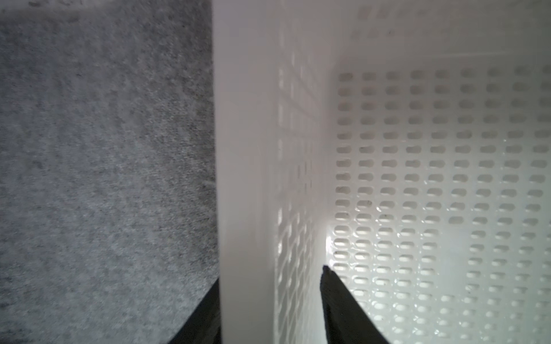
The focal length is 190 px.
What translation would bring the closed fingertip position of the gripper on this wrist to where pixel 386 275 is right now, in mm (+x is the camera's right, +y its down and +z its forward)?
(81, 22, 46)

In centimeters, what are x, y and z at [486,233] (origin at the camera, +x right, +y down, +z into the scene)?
(14.3, 4.0, 13.0)

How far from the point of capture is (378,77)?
123 millimetres

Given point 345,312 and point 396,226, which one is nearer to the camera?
point 345,312

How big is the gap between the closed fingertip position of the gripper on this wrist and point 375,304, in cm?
10.2

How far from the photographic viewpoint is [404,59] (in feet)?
0.394

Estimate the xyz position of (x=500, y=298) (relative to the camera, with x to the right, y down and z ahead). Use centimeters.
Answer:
(15.9, 8.4, 13.6)

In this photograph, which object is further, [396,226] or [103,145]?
[103,145]

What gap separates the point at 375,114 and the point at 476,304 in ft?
0.485

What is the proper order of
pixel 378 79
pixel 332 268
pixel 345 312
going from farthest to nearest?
pixel 332 268 → pixel 378 79 → pixel 345 312

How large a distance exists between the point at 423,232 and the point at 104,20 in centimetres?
28.2

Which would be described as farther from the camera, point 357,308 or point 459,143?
point 459,143

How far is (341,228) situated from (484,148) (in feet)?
0.335

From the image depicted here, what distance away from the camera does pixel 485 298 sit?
13.7cm

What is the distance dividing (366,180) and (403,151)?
1.15 inches

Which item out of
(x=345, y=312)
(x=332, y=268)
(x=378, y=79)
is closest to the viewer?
(x=345, y=312)

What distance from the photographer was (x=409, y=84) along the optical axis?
4.81 inches

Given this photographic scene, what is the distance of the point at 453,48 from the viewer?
117 mm

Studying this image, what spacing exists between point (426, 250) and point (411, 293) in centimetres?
3.3

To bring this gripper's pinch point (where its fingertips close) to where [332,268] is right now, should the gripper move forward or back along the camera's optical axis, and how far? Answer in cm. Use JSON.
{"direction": "forward", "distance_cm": 5.2}

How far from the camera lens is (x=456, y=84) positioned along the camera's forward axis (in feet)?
0.394

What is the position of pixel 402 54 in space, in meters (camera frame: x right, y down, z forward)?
(0.079, -0.068, 0.120)

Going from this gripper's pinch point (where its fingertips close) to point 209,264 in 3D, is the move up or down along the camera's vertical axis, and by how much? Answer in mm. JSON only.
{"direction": "down", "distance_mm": 27}

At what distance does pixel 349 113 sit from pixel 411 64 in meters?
0.045

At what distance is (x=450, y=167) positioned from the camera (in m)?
0.126

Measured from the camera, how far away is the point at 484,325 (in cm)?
14.0

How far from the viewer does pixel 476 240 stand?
13.1 cm
